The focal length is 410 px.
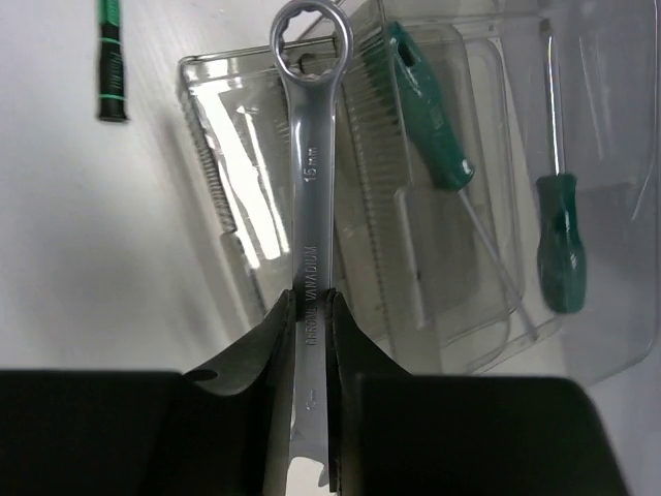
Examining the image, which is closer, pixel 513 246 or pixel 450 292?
pixel 450 292

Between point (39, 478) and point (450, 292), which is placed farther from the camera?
point (450, 292)

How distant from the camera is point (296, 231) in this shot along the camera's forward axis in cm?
13.6

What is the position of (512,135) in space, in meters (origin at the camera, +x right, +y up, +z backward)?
(0.183, 0.119, -0.405)

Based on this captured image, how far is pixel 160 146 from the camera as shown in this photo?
0.285m

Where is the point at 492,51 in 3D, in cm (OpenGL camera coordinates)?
(15.3, 19.3, -38.0)

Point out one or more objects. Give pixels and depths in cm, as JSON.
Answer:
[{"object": "small screwdriver handle", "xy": [109, 62], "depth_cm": 25.4}, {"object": "drawers", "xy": [259, 207], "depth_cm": 32.0}, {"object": "silver wrench", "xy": [311, 155], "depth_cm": 12.5}]

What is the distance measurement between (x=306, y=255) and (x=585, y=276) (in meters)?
0.234

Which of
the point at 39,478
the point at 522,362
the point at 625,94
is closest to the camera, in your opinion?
the point at 39,478

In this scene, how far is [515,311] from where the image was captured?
452 mm

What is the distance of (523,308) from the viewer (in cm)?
45.5

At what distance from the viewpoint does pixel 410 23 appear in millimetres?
344

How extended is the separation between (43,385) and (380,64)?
0.665ft

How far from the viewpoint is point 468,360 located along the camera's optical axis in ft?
1.423

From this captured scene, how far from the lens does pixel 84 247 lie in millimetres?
275

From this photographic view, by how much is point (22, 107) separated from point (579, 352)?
1.904ft

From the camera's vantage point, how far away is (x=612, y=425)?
1.576 ft

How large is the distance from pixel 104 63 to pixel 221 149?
89 millimetres
